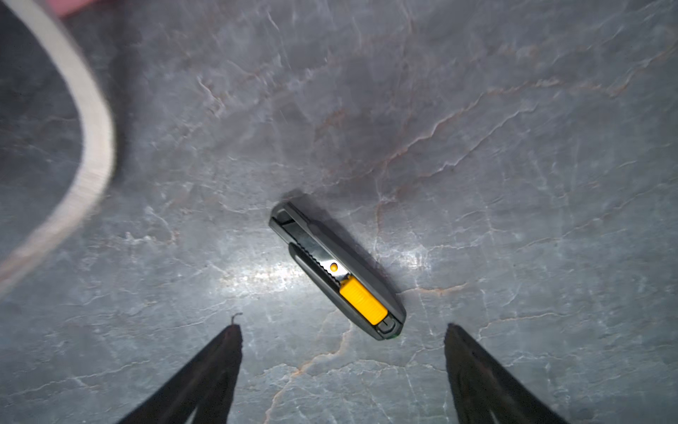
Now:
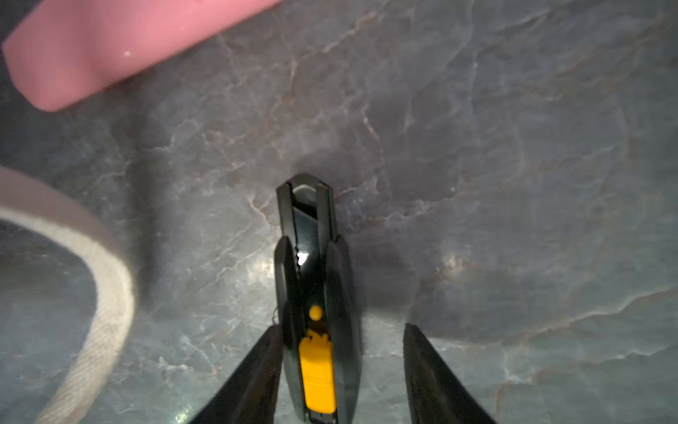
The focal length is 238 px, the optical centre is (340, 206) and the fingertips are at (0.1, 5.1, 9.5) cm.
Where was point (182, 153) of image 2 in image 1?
[151, 47]
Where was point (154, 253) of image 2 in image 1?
[126, 132]
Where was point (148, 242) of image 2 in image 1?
[122, 123]
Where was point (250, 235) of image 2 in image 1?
[200, 107]
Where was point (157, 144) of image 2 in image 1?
[133, 41]
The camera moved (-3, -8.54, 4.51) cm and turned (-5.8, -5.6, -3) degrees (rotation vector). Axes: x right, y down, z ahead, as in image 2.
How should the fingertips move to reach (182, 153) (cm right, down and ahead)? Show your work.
In image 1: (151, 47)
Lens distortion: small, but non-square pixels can throw off triangulation
Depth ≈ 9.2 cm
Right of the camera ≈ -6.1 cm
Down from the camera ≈ -1.9 cm
From the fingertips = (right, down, depth) - fingertips = (-6.1, -1.9, 9.2) - (0.1, 5.1, 9.5) = (-6.2, -7.0, -0.3) cm
Would the fingertips close on that exact spot? no
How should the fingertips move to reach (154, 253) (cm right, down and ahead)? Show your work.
In image 1: (126, 132)
Lens distortion: small
Without the rotation = (126, 132) rotated by (5.8, 5.6, 3) degrees = (162, 101)
Shift in y = 101 - 253 = -152 px
Pixels from centre = 101 - 206 = -105 px
Depth = (focal length · move down - pixels from centre · move ahead) / shift = (238 · (-8.54) - (-105) · 4.51) / (-152) = (-2032.52 - (-473.55)) / (-152) = -1558.97 / (-152) = 10.3 cm
Right of the camera = (x - centre x) · depth / focal length = (154 - 340) · 10.3 / 238 = -8.0 cm
Down from the camera = (y - centre y) · depth / focal length = (253 - 206) · 10.3 / 238 = 2.0 cm
From the fingertips = (right, down, depth) - fingertips = (-8.0, 2.0, 10.3) - (0.1, 5.1, 9.5) = (-8.1, -3.1, 0.8) cm
Would the fingertips close on that exact spot? no
